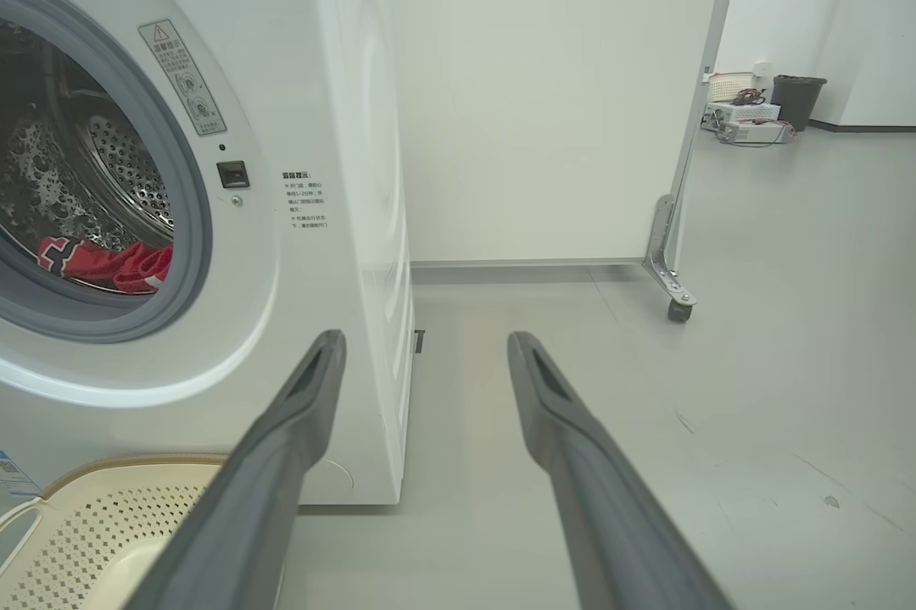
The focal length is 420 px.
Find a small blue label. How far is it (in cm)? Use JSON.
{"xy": [1, 467], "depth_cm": 52.2}
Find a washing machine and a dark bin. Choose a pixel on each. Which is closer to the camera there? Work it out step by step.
Washing machine: at (136, 223), depth: about 65.2 cm
Dark bin: at (796, 90), depth: about 194.2 cm
Depths: 65.2 < 194.2
Answer: washing machine
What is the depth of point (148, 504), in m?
0.51
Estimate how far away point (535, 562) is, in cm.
48.4
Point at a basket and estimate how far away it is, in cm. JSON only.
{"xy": [114, 507], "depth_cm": 49.6}
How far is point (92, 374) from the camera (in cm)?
44.2
